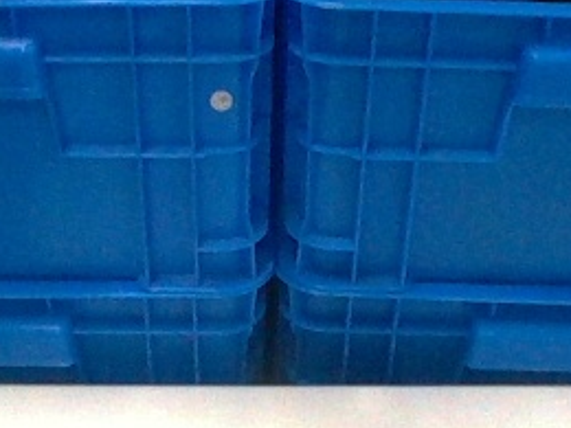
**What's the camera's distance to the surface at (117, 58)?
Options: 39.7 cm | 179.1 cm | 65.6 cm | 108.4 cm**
39.7 cm

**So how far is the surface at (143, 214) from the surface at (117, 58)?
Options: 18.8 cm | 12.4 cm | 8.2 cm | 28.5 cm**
8.2 cm

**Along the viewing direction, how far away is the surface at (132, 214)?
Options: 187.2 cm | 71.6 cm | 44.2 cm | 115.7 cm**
44.2 cm

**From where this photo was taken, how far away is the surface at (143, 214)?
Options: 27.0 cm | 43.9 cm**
43.9 cm

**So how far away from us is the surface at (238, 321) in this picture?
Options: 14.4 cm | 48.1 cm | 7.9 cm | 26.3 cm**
48.1 cm

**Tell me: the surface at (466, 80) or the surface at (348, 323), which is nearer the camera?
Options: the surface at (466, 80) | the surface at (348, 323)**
the surface at (466, 80)

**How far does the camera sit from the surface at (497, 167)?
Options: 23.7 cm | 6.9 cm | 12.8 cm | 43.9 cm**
43.9 cm

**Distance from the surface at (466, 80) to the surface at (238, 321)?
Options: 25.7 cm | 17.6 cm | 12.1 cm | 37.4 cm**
17.6 cm

